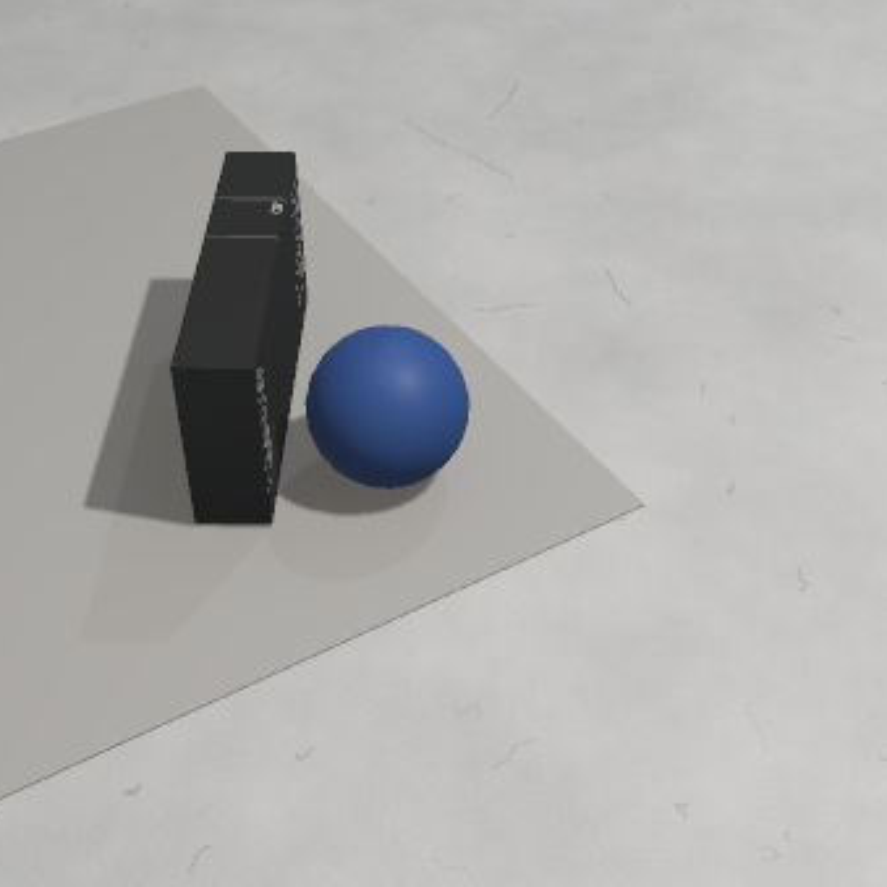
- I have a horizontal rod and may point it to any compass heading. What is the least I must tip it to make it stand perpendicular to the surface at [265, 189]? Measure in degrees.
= 90
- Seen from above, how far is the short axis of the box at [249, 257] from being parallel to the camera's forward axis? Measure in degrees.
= 89
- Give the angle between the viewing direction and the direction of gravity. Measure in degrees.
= 50
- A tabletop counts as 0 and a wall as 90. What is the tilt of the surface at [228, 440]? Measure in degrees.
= 90
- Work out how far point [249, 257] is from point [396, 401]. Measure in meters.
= 0.05
